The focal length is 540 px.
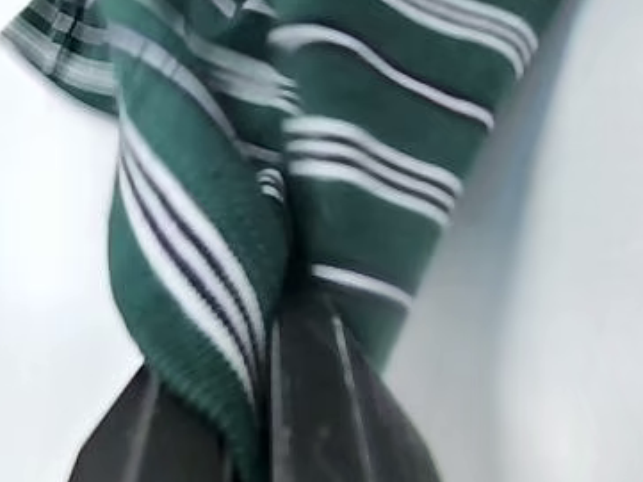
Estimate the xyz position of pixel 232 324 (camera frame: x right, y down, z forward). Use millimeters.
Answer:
(-11, 10, 65)

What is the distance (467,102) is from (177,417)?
8.5 cm

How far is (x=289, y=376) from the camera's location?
62 millimetres

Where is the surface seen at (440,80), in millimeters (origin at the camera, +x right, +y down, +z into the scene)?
(23, -32, 112)

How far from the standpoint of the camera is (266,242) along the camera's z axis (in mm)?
72

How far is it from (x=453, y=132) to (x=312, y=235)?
0.140ft

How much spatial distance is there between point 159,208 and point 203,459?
0.106ft

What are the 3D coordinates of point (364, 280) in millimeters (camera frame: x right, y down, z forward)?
(7, 6, 89)

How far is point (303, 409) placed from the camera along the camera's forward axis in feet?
0.20

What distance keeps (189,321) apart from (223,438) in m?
0.01

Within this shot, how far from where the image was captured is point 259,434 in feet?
0.20

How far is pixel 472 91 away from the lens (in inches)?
4.48

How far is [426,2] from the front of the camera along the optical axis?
0.11 m

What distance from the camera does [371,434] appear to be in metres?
0.06

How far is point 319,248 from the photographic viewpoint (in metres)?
0.09

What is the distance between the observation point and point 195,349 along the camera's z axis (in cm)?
6.2
